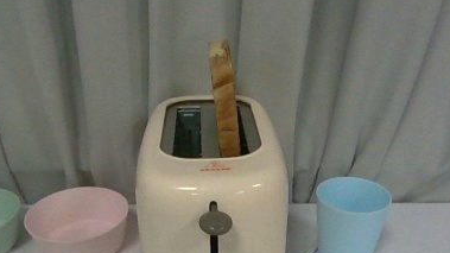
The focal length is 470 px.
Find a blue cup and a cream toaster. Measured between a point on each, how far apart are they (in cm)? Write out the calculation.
Blue cup: pixel (338, 216), depth ≈ 47.5 cm
Cream toaster: pixel (211, 210), depth ≈ 35.3 cm
Gap in the image plane ≈ 13.2 cm
Depth gap = 47.5 − 35.3 = 12.2 cm
Total distance = √(gap in the image plane² + depth gap²) = √(13.2² + 12.2²) = 18.0 cm
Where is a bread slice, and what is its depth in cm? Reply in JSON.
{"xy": [222, 70], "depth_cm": 40.2}
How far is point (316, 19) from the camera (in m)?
0.49
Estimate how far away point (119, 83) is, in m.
0.52
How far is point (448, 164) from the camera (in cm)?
58.4
